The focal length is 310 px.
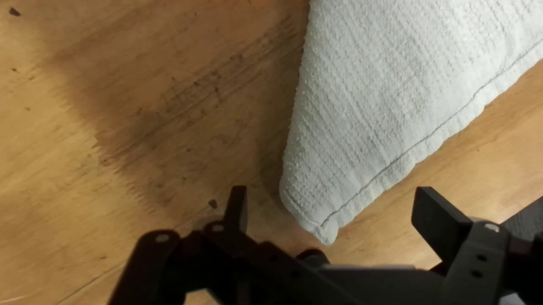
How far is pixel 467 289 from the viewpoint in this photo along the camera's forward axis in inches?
3.01

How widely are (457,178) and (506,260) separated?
0.507 feet

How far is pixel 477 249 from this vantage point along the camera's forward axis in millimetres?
95

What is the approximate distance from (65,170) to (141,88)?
0.208 feet

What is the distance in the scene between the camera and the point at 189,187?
0.191 m

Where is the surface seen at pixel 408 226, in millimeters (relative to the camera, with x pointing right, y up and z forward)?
(104, -55, 238)

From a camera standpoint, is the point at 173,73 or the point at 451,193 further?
the point at 451,193

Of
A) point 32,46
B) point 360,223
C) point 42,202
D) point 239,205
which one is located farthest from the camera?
point 360,223

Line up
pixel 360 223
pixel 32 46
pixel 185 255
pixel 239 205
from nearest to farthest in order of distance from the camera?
pixel 185 255 → pixel 239 205 → pixel 32 46 → pixel 360 223

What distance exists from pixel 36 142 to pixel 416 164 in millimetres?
237

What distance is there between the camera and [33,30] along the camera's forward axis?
0.153m

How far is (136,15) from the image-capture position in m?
0.159

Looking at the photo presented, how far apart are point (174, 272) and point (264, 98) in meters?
0.113

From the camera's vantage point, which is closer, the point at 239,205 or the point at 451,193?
the point at 239,205

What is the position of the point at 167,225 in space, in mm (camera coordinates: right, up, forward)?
(-66, -45, 196)

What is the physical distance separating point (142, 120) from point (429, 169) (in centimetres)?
19.6

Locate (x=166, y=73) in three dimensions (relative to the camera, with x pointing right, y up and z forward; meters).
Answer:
(-0.058, 0.044, 0.170)

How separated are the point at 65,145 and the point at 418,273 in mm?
180

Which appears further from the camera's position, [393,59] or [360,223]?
[360,223]

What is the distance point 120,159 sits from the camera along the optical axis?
178mm

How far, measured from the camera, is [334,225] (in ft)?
0.706

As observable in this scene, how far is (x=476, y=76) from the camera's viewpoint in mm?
203

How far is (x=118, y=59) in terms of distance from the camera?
163 mm
